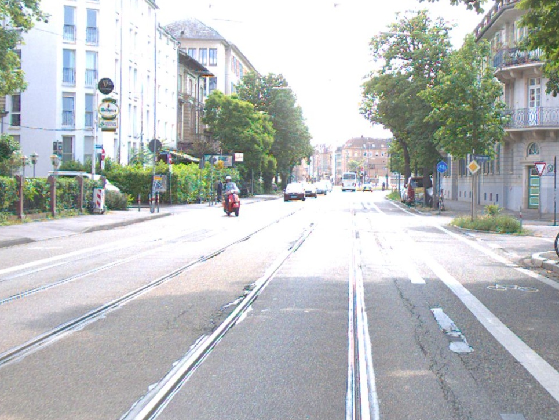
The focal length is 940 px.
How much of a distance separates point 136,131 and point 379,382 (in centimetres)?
6821

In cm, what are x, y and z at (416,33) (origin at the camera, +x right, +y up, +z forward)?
(827, 1015, 5597)

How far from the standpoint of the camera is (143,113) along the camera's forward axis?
76.3 metres

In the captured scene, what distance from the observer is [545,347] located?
8814mm

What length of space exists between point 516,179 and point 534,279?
124 feet

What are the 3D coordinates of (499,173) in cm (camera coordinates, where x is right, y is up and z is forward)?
(1351, 211, 5661)

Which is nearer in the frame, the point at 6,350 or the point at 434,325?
the point at 6,350

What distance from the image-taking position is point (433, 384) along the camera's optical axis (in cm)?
715

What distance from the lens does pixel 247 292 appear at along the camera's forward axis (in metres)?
13.3

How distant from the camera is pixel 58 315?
1094cm

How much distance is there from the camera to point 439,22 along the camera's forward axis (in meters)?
60.5

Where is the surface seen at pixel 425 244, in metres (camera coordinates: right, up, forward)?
(3.87, -0.88, 24.62)

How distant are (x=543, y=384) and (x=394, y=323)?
3.31 meters

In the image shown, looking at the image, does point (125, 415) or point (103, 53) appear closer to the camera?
point (125, 415)

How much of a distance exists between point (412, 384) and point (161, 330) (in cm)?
339

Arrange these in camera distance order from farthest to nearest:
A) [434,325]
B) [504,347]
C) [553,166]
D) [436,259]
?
1. [553,166]
2. [436,259]
3. [434,325]
4. [504,347]

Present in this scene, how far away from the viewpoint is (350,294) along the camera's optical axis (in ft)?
42.2

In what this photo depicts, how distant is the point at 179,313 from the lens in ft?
36.3

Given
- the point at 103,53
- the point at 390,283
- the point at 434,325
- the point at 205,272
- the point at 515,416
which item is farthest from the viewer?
the point at 103,53

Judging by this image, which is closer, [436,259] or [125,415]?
[125,415]

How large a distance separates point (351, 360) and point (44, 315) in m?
4.31

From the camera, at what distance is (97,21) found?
64057 mm

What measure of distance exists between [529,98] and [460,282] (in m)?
38.8
